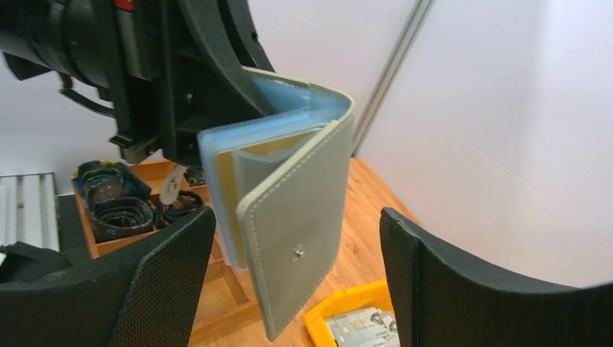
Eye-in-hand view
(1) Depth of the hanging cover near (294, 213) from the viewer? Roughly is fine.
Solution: 13 centimetres.
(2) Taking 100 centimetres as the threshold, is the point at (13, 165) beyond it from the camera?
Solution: No.
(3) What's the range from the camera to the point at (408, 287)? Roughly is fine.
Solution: 11 centimetres.
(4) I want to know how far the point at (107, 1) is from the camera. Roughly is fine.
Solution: 13 centimetres.
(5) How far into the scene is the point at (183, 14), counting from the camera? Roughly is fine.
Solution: 13 centimetres.
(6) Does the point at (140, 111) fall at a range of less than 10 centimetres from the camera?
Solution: No.
